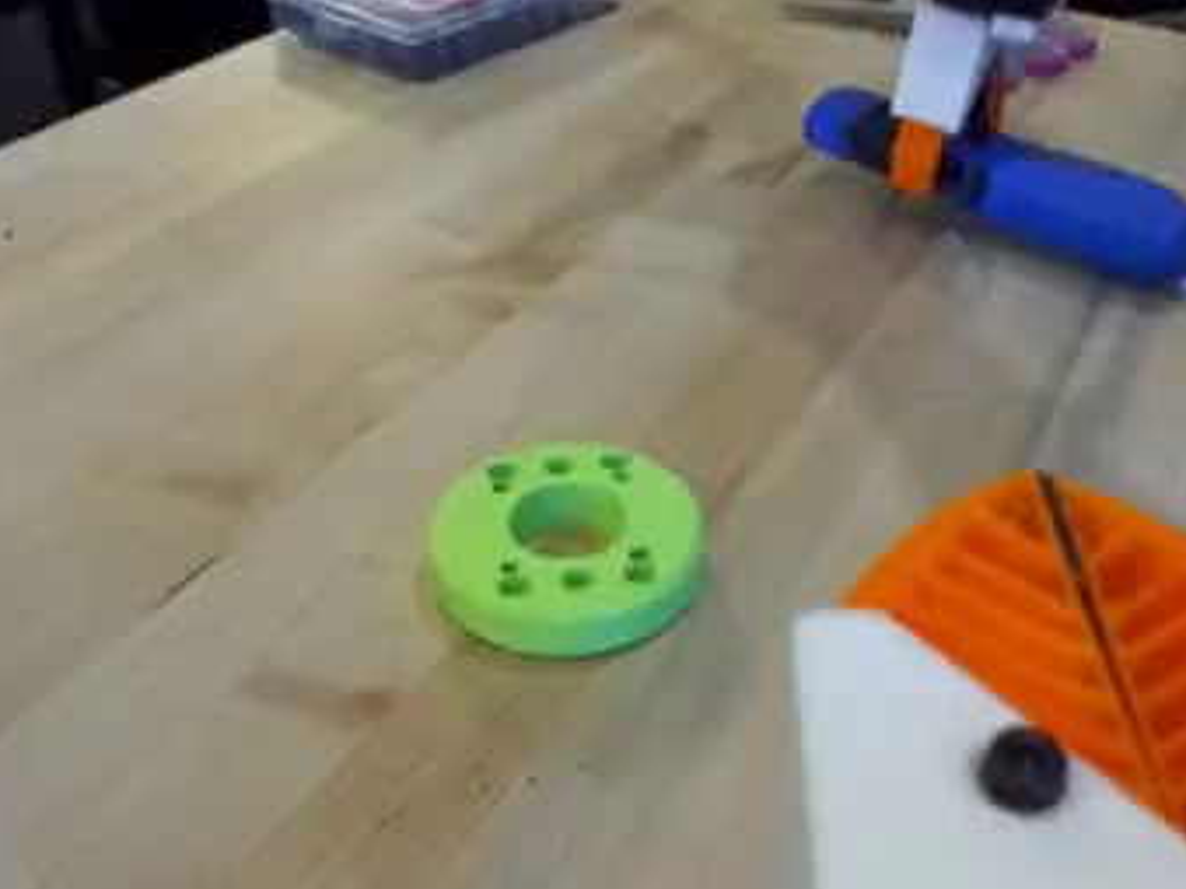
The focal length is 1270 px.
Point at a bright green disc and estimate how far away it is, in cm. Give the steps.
Pixel: (561, 537)
Opposite edges: (428, 549), (701, 549)
Apparent span = 701 - 428 = 273 px
Real span ≈ 8.7 cm
Depth = focal length · real span / apparent span = 1270 · 8.7 / 273 = 40.5 cm
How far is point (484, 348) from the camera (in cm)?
53.2
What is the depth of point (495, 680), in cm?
38.7
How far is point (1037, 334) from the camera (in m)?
0.565
